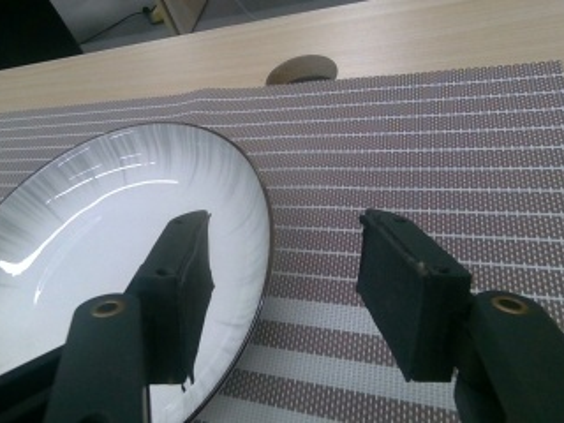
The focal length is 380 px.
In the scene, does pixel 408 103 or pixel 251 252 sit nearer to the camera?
pixel 251 252

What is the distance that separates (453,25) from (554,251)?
0.565 ft

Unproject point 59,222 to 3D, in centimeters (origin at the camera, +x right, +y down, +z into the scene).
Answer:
(-13.9, 0.7, 22.7)

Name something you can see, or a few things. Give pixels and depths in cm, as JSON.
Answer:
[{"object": "plate", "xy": [99, 212], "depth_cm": 22.9}]

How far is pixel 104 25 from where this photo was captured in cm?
196.0

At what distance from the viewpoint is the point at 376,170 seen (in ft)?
0.690

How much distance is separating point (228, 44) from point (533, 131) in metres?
0.232

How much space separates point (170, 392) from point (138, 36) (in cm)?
200.1

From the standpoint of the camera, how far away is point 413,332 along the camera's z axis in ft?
0.252

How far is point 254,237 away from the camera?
0.178 meters

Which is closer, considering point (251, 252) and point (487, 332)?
point (487, 332)

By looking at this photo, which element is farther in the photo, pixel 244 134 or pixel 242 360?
pixel 244 134

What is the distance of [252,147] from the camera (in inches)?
9.53

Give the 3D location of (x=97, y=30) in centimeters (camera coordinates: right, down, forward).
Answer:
(-98.1, -96.3, 195.6)

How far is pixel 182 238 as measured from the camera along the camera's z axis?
0.276ft

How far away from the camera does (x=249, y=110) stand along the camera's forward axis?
0.866 feet

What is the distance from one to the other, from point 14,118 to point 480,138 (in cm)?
37.8

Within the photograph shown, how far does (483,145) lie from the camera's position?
0.204 m
